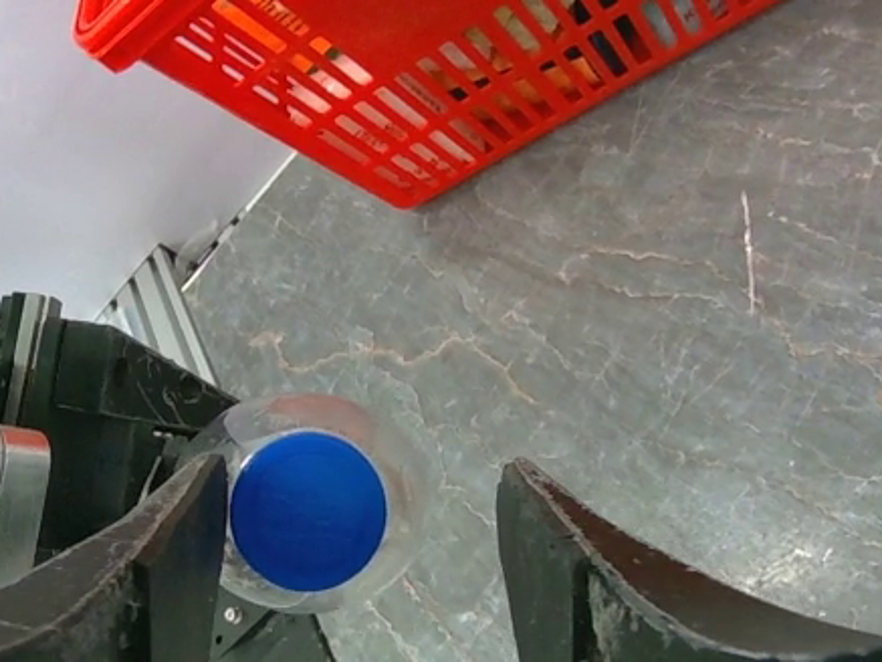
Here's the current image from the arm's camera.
**How far is the blue-labelled bottle seen at <323, 479> from the end effector fingertips? Reply in plain English.**
The distance from the fingertips to the blue-labelled bottle seen at <323, 479> is 0.7 centimetres.

